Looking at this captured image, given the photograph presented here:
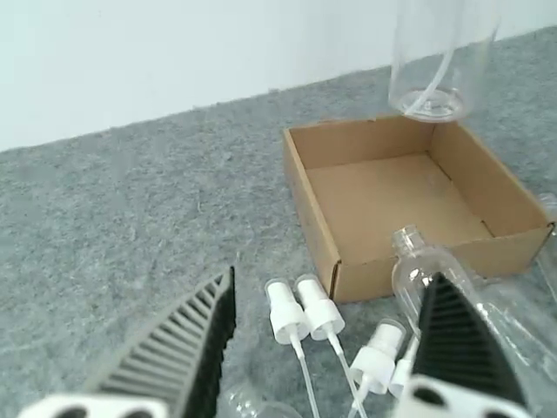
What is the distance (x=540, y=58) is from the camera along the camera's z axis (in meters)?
0.499

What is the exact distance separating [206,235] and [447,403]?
27.8 cm

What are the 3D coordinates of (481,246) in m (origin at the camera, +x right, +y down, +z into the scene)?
(0.136, 0.023, 0.264)

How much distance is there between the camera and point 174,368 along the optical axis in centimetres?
8.4

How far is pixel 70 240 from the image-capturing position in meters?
0.336

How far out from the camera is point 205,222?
0.344 metres

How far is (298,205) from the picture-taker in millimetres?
335

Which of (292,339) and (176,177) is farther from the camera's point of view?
(176,177)

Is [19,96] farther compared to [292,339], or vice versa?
[19,96]

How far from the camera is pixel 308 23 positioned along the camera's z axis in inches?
18.69

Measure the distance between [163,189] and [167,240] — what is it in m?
0.063

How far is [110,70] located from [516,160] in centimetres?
43.0

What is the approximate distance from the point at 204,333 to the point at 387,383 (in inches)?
6.63

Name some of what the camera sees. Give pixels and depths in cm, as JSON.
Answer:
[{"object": "box", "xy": [392, 188], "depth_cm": 37.0}]

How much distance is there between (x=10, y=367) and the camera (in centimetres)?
26.6

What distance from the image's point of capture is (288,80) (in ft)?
1.673

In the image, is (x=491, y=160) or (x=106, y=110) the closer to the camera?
(x=491, y=160)

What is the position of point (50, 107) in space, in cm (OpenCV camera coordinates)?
(-25.0, -11.5, 43.3)
